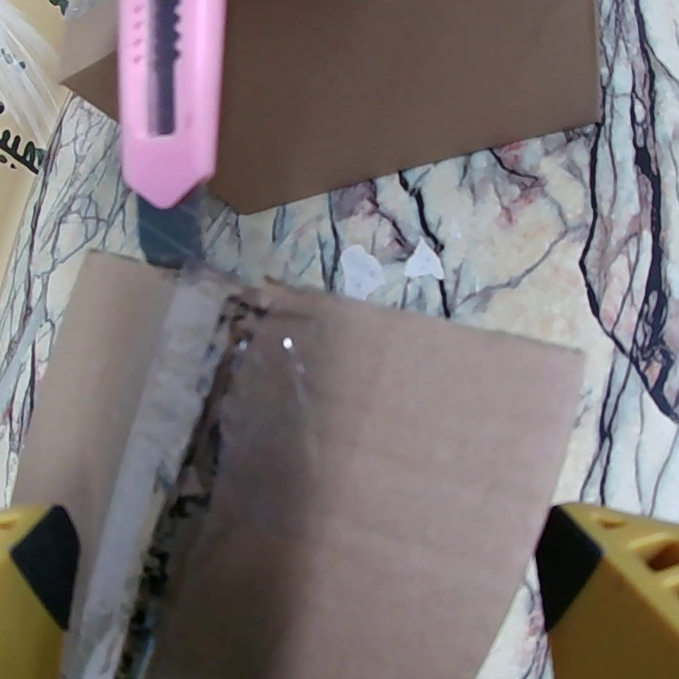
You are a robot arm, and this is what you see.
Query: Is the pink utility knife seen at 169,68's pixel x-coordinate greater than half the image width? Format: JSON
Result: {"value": "no"}
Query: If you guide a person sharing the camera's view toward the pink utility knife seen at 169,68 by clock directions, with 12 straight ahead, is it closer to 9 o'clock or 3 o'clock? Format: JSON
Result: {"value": "9 o'clock"}
